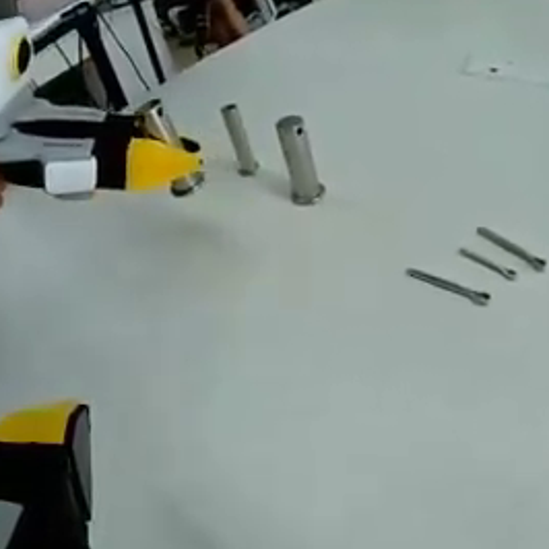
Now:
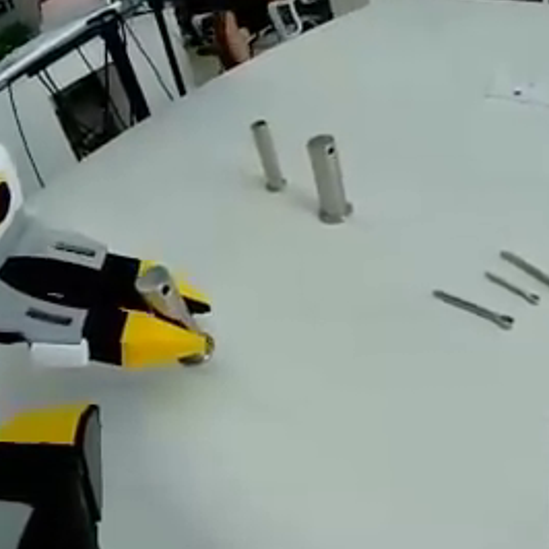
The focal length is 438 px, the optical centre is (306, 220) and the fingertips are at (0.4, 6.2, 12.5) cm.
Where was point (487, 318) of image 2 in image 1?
[463, 295]
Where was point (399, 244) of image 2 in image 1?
[372, 223]
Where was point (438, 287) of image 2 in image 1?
[413, 266]
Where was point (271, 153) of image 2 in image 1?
[242, 137]
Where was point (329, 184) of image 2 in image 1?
[300, 166]
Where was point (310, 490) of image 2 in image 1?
[290, 475]
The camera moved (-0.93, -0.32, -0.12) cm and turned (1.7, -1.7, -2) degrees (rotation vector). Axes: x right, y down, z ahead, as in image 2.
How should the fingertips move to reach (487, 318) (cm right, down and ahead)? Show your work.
Same point in image 1: (463, 295)
Lens distortion: too large to triangulate
Depth by eye ≈ 23.1 cm
Right of the camera ≈ 10.4 cm
Down from the camera ≈ 5.6 cm
Offset = (right, down, depth) - fingertips = (10.4, 5.6, 23.1) - (0.4, 6.2, 12.5) = (10.0, -0.6, 10.6) cm
Is that point where the fingertips would close? no
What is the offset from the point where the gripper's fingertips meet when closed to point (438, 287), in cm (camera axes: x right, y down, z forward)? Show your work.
Same point in image 1: (413, 266)
Lens distortion: too large to triangulate
Depth by eye ≈ 25.9 cm
Right of the camera ≈ 8.1 cm
Down from the camera ≈ 4.1 cm
Offset = (right, down, depth) - fingertips = (8.1, 4.1, 25.9) - (0.4, 6.2, 12.5) = (7.7, -2.1, 13.4) cm
Is that point where the fingertips would close? no
